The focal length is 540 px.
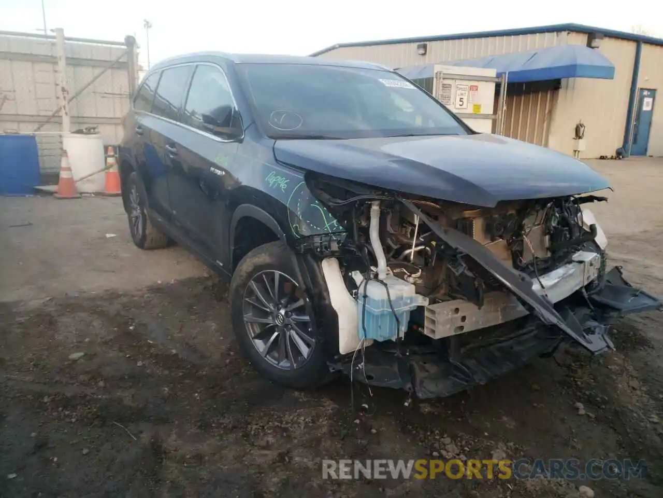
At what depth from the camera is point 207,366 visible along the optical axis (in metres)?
3.51

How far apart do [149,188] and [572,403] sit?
3.96 m

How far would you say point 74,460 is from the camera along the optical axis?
8.43 feet

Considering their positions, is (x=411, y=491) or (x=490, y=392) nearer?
(x=411, y=491)

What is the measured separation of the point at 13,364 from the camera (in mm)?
3465

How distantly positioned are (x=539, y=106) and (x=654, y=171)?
4.37 m

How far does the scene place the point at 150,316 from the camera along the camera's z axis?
432 cm

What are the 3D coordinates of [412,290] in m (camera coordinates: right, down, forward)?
(0.40, 0.21, 2.66)

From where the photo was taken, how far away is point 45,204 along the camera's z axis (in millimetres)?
8672

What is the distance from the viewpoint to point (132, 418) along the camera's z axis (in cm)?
292

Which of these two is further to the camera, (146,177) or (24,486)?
(146,177)

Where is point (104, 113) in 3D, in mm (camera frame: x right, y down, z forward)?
(-4890, -2916, 11547)

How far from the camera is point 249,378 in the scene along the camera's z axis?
336 centimetres

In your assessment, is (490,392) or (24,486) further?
(490,392)

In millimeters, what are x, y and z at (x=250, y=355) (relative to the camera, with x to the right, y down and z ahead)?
(-506, 661, 3346)

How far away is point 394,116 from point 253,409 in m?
2.27

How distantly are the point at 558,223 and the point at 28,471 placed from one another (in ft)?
10.5

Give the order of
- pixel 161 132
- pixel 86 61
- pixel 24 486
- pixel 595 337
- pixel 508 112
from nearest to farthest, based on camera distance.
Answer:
pixel 24 486
pixel 595 337
pixel 161 132
pixel 86 61
pixel 508 112

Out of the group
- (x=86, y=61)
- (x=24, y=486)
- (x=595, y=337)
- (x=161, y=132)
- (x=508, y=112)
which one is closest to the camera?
(x=24, y=486)

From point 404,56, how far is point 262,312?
20.4 meters

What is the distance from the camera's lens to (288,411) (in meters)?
3.00

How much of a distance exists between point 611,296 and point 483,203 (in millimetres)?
1749

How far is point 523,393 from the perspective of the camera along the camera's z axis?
3.22 metres
